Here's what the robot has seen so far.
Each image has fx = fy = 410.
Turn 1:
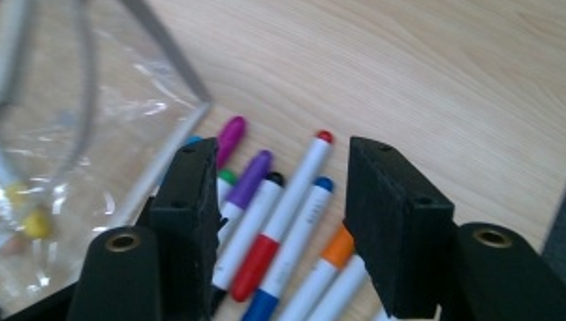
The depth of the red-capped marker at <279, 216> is 29.1 cm.
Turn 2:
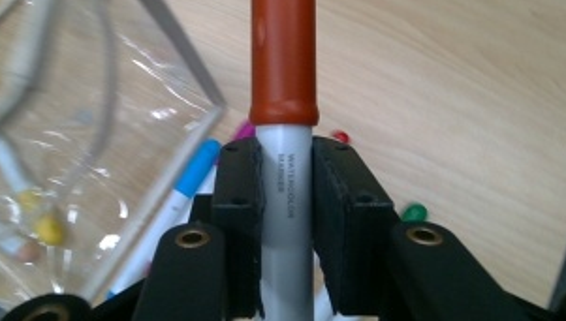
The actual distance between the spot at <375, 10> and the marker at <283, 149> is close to 29.1 cm.
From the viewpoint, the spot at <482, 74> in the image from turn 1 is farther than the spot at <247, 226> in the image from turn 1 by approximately 4.8 cm.
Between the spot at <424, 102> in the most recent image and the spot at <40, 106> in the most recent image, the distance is 31.6 cm.
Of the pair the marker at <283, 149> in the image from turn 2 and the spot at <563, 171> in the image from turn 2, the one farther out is the spot at <563, 171> in the image from turn 2.
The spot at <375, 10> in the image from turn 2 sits 35.6 cm from the camera.
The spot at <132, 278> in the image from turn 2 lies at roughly 27.5 cm from the camera.
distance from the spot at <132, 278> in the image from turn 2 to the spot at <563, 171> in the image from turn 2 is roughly 31.3 cm
